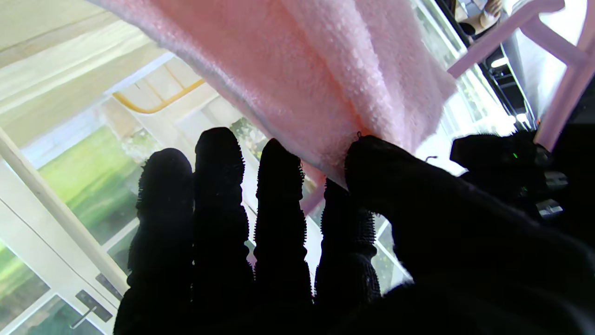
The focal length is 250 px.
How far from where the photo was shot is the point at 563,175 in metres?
0.157

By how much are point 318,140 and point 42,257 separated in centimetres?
59.0

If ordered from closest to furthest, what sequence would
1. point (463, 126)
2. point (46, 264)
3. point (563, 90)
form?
point (563, 90), point (46, 264), point (463, 126)

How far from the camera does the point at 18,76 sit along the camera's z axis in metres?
0.265

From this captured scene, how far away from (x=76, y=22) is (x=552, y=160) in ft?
1.428

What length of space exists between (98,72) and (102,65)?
0.021m

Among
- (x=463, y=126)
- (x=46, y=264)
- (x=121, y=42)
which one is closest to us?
(x=121, y=42)

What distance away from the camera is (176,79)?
21.67 inches

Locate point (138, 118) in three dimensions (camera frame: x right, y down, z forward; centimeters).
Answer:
(-30.2, -10.2, 51.2)

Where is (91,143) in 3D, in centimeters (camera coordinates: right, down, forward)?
(-37.5, -5.0, 48.2)

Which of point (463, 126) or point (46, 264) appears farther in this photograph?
point (463, 126)

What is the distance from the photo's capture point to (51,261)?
1.473 feet

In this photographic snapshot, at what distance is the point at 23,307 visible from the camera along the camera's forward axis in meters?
0.429

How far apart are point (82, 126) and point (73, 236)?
0.310 meters

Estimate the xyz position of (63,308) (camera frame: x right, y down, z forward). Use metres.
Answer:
(-0.403, 0.250, 0.449)

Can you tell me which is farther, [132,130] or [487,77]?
[487,77]

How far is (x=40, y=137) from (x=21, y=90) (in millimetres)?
199

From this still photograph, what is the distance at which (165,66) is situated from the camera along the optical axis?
54.5 centimetres

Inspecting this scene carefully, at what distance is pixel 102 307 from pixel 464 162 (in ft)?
2.010

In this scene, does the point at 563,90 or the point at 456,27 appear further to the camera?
the point at 456,27

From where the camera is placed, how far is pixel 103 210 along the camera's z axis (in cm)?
47.8

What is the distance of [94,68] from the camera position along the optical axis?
34.6cm

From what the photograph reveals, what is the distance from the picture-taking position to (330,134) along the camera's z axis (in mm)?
102
